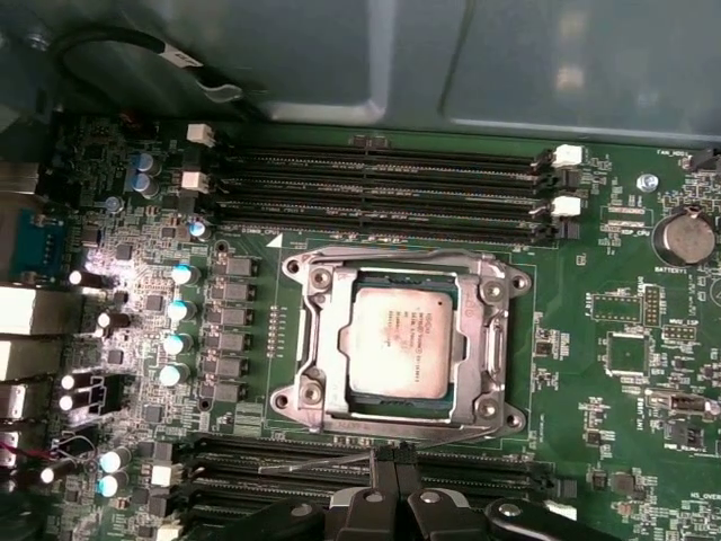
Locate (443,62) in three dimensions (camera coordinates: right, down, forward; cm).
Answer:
(2.8, -7.0, 14.5)

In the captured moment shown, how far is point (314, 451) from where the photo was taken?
179 millimetres

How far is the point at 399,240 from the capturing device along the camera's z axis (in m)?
0.187

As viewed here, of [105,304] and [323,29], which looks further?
[105,304]

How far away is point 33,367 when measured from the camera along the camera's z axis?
17.3cm

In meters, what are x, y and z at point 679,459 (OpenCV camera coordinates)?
(0.128, 0.072, 0.175)

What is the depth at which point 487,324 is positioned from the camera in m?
0.180

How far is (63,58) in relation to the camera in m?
0.147

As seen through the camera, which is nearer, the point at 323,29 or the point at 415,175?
the point at 323,29

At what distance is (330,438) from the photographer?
181 millimetres

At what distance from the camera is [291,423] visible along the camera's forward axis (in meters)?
0.182

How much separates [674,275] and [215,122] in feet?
0.675

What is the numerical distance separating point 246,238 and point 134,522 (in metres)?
0.125

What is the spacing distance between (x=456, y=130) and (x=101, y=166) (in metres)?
0.157

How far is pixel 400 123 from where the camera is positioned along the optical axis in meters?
0.190

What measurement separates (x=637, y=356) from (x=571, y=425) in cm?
3.9

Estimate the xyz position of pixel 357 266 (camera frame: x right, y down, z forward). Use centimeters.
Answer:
(0.0, -0.4, 18.7)

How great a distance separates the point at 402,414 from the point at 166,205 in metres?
0.133

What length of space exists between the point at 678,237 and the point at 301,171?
6.16 inches

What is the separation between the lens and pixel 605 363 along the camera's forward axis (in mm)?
180

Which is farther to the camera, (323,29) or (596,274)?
(596,274)
